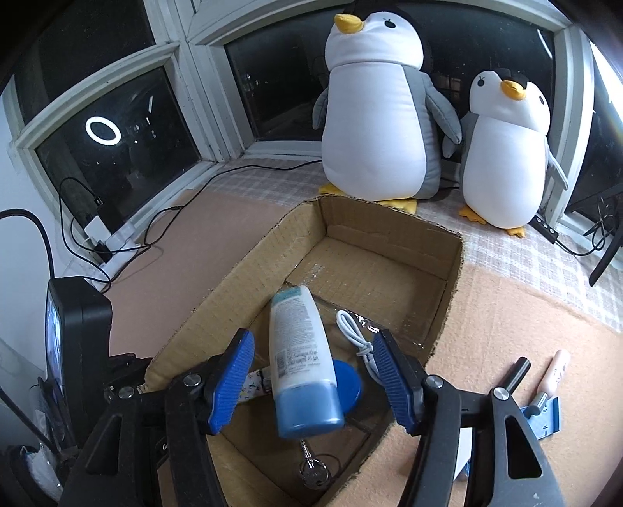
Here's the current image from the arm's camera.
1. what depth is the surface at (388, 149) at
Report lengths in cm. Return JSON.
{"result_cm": 24.9}
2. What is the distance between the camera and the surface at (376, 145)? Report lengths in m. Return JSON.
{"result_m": 0.250}
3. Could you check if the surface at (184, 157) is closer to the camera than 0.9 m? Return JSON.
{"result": true}
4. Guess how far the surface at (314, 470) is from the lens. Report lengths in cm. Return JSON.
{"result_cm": 13.3}
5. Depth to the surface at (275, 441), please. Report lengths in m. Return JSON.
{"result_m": 0.156}
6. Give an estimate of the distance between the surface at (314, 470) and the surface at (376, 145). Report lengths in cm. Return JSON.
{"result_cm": 32.7}
